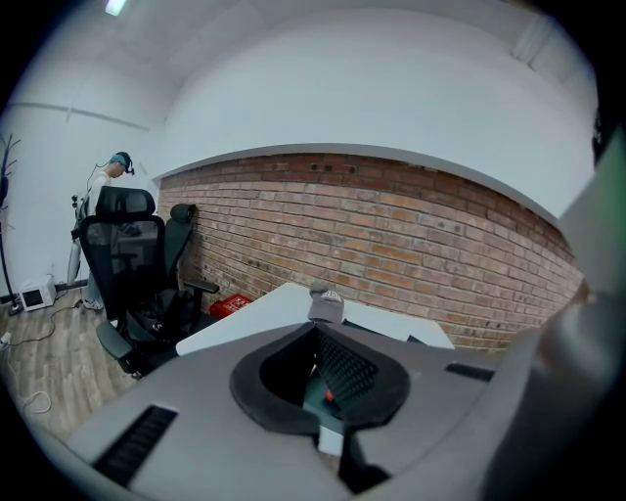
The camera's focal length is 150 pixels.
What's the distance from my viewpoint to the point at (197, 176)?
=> about 1.064 meters
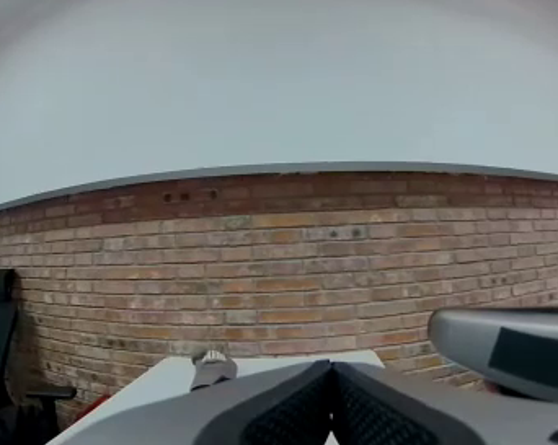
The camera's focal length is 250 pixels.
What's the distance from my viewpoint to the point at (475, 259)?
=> about 0.807 meters
